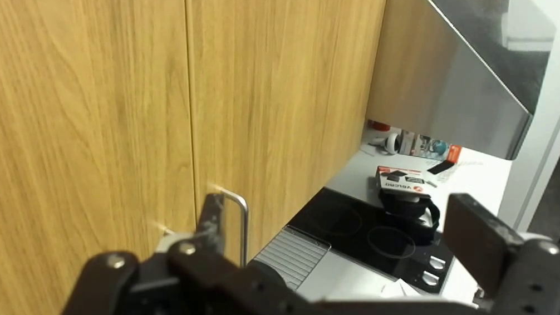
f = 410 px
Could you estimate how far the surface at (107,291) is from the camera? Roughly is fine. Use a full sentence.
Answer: In this image, the depth of the surface at (107,291) is roughly 9 cm.
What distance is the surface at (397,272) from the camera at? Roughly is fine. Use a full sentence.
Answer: From the lens, the surface at (397,272) is about 120 cm away.
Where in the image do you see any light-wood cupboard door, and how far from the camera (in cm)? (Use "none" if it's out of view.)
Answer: (40,131), 24 cm
